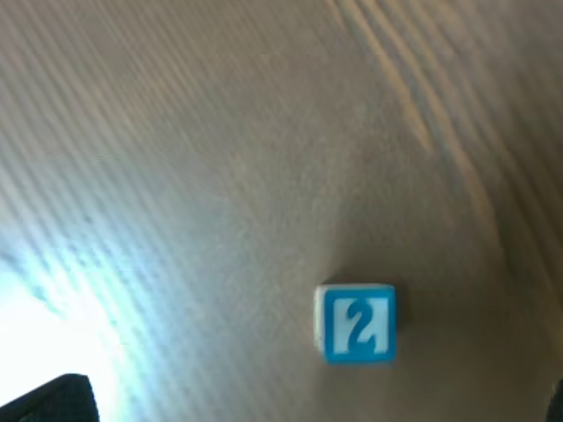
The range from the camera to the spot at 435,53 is 0.240 m.
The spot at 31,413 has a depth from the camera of 0.078 m.
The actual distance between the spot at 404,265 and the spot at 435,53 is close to 0.105 m.
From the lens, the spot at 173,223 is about 0.228 m away.
